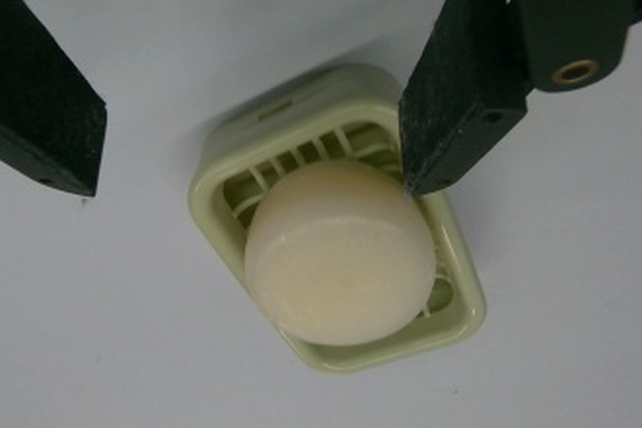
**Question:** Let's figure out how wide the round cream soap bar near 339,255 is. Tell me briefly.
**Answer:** Maybe 66 mm.

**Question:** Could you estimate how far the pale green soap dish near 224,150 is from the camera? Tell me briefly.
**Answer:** About 145 mm from the camera.

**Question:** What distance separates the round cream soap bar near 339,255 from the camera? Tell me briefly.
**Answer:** Somewhere near 138 mm.

